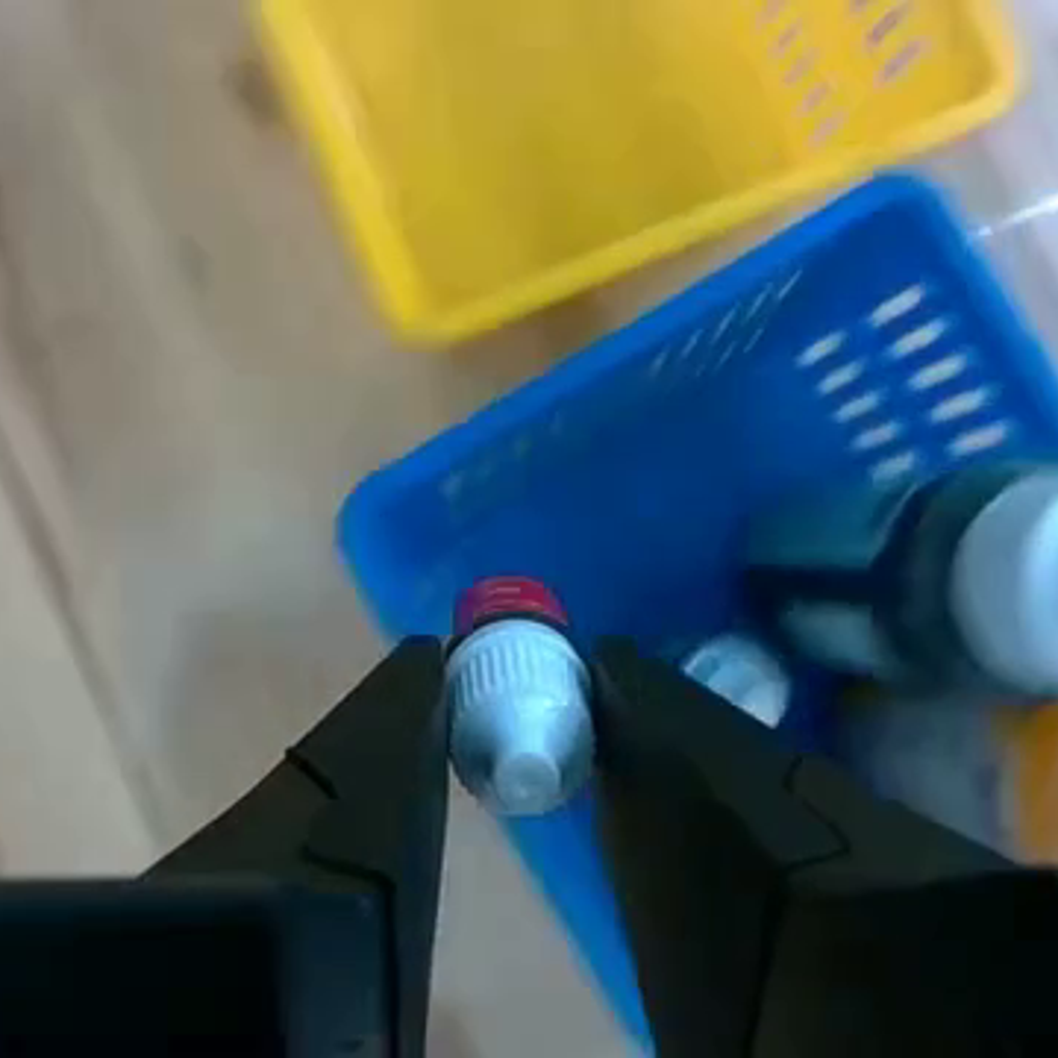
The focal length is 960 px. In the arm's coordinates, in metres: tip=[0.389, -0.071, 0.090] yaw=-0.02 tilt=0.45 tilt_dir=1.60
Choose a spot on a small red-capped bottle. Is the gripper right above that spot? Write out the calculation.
Small red-capped bottle: at (512, 706)
Spot straight below the gripper: (534, 689)
Error right in the picture ≈ -0.003 m
Error up in the picture ≈ -0.001 m
Picture right, in the arm's axes = (cos(yaw), sin(yaw)) = (cos(-0.02), sin(-0.02)) = (1.000, -0.020)
Picture up, in the arm's axes = (-sin(yaw), cos(yaw)) = (0.020, 1.000)
Move = error right * picture right + error up * picture up = -0.003 * (1.000, -0.020) + (-0.001) * (0.020, 1.000) = (-0.003, -0.001) m
Target = tip + move = (0.389, -0.071) + (-0.003, -0.001) = (0.386, -0.072) m
Distance to move = sqrt((-0.003)^2 + (-0.001)^2) = 0.003 m
Lined up (within 0.02 m)? 0.003 < 0.02, so yes
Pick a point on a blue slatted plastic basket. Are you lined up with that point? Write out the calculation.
Blue slatted plastic basket: at (745, 442)
Spot straight below the gripper: (534, 689)
Error right in the picture ≈ 0.052 m
Error up in the picture ≈ 0.045 m
Picture right, in the arm's axes = (cos(yaw), sin(yaw)) = (cos(-0.02), sin(-0.02)) = (1.000, -0.020)
Picture up, in the arm's axes = (-sin(yaw), cos(yaw)) = (0.020, 1.000)
Move = error right * picture right + error up * picture up = 0.052 * (1.000, -0.020) + 0.045 * (0.020, 1.000) = (0.053, 0.044) m
Target = tip + move = (0.389, -0.071) + (0.053, 0.044) = (0.442, -0.027) m
Distance to move = sqrt(0.053^2 + 0.044^2) = 0.069 m
Lined up (within 0.02 m)? 0.069 >= 0.02, so no
